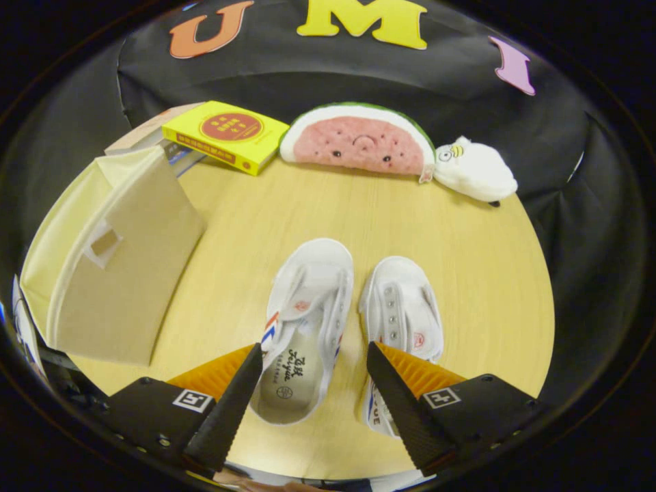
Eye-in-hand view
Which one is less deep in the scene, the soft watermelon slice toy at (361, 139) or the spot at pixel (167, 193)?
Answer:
spot at pixel (167, 193)
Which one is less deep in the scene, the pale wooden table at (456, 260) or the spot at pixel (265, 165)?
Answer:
pale wooden table at (456, 260)
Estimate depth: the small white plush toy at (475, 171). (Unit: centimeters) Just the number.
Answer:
34.3
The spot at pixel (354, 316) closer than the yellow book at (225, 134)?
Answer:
Yes
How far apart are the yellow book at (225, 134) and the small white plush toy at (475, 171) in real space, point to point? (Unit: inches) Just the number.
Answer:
19.9
